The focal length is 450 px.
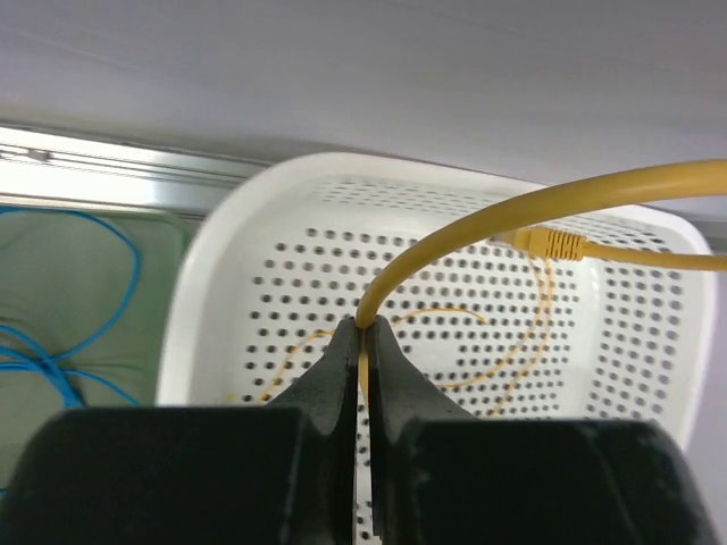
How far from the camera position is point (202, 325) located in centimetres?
18.4

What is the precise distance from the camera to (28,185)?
0.212 m

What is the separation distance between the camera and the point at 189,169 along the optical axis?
0.756ft

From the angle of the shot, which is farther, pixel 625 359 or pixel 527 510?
pixel 625 359

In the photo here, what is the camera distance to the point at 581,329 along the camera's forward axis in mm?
377

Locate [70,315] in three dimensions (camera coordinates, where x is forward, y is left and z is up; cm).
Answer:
(23.1, 15.7, -2.1)

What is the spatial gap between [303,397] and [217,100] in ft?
0.497

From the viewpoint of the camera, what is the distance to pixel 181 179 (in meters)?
0.234

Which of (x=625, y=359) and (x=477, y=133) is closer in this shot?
(x=477, y=133)

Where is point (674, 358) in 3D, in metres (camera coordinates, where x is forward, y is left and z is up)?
(0.330, -0.228, -0.063)

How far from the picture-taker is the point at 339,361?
103 millimetres

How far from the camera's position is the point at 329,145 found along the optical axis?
0.207 meters

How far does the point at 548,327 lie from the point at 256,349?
233mm

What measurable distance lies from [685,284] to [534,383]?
133 millimetres

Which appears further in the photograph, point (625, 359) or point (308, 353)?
point (625, 359)

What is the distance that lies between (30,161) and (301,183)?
13.7cm

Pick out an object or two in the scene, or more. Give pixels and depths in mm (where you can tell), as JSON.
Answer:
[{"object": "yellow plug", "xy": [551, 242]}, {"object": "blue cable", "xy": [53, 371]}, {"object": "basket", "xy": [261, 216], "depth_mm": 183}, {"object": "yellow cable", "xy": [511, 221]}]

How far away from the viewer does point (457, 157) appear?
0.718 feet
